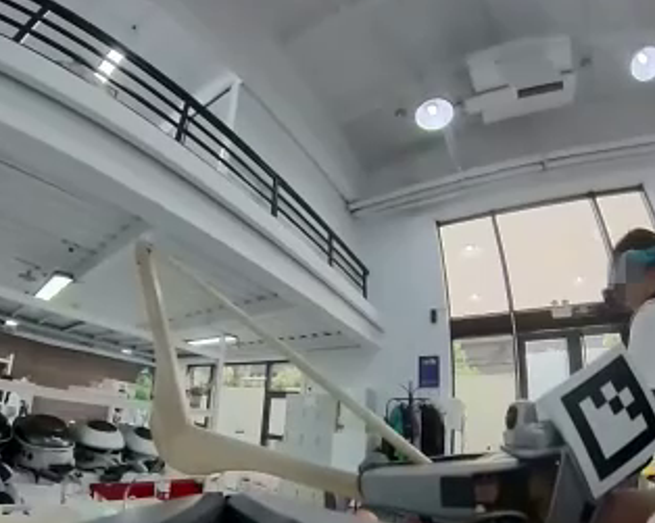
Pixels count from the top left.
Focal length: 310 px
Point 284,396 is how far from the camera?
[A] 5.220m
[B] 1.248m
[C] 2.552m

A

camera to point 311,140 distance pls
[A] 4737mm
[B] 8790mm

A

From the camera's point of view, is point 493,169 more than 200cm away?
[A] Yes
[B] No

A

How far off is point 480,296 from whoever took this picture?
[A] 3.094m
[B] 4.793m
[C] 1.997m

B

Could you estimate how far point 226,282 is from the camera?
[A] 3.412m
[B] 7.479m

A

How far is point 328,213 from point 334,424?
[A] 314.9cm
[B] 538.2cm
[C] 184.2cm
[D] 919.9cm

A

